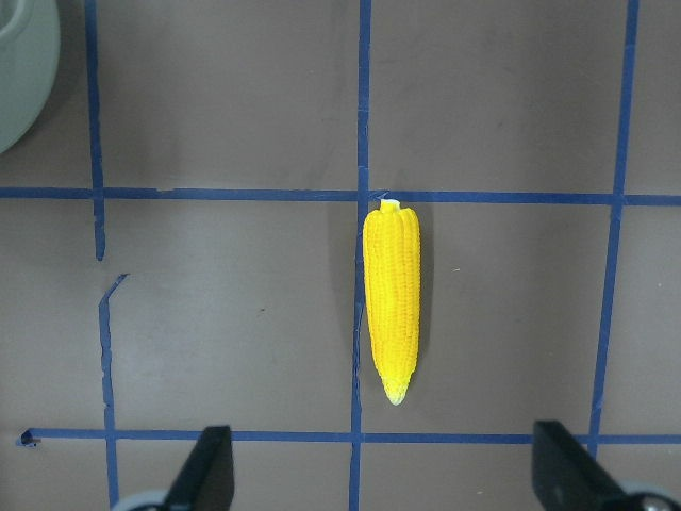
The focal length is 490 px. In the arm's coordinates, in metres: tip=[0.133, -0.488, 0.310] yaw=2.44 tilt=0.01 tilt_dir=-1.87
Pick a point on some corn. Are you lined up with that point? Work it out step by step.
Corn: at (393, 303)
Where the gripper would land: (358, 289)
Gap right in the image ≈ 0.029 m
Gap up in the image ≈ -0.006 m
Image right, in the arm's axes = (cos(yaw), sin(yaw)) = (cos(2.44), sin(2.44)) = (-0.764, 0.645)
Image up, in the arm's axes = (-sin(yaw), cos(yaw)) = (-0.645, -0.764)
Move = gap right × image right + gap up × image up = 0.029 × (-0.764, 0.645) + (-0.006) × (-0.645, -0.764) = (-0.018, 0.023) m
Target = tip + move = (0.133, -0.488) + (-0.018, 0.023) = (0.115, -0.465) m
Length of the move = √((-0.018)² + 0.023²) = 0.029 m
Lined up (within 0.02 m)? 0.029 ≥ 0.02, so no
